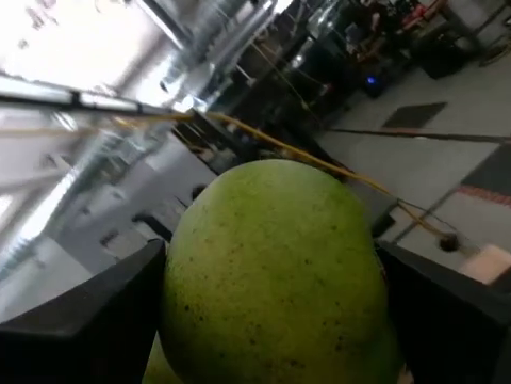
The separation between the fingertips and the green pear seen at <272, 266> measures 32 mm.
